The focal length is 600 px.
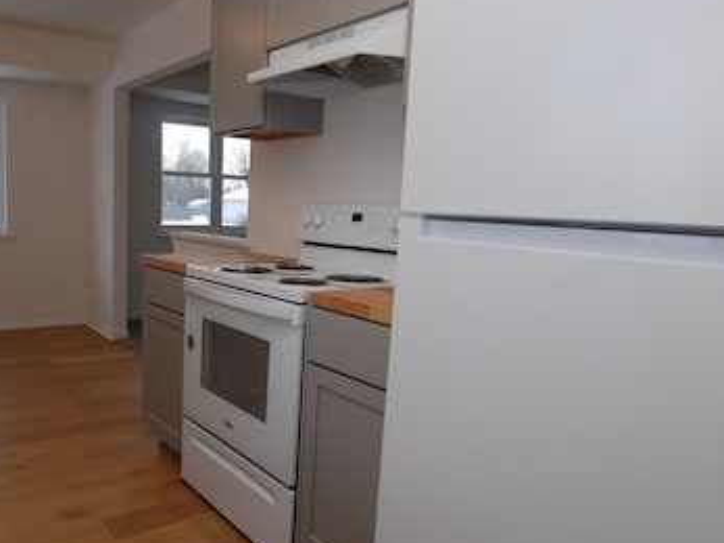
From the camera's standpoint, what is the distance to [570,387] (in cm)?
102

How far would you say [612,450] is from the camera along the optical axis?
3.21 feet

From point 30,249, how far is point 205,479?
3.59 meters

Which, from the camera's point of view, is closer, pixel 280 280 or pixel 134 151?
pixel 280 280

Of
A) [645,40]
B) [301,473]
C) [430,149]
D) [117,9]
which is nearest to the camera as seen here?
[645,40]

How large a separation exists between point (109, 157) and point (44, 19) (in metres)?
1.10

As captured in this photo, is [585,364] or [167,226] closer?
[585,364]

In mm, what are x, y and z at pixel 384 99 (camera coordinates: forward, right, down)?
(2433, 71, -674)

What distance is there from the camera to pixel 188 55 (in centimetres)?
360

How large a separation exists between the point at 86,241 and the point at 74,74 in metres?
1.47

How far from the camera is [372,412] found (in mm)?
1631

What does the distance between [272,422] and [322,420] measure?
0.73ft

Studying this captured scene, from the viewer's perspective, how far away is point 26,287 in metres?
4.86

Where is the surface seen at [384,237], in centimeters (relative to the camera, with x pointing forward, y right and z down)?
(235, 7, -13)

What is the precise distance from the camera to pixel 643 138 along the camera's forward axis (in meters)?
0.94

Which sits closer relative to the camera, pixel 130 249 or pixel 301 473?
pixel 301 473

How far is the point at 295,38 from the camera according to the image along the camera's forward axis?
2.27 meters

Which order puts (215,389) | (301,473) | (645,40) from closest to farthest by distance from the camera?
(645,40), (301,473), (215,389)

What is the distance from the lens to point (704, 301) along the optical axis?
89cm

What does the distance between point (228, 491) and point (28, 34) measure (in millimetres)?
3901

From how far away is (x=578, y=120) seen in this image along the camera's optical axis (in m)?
1.01

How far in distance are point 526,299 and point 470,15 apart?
519mm

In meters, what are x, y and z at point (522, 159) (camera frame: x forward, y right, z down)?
(1.08, 0.26, -0.19)
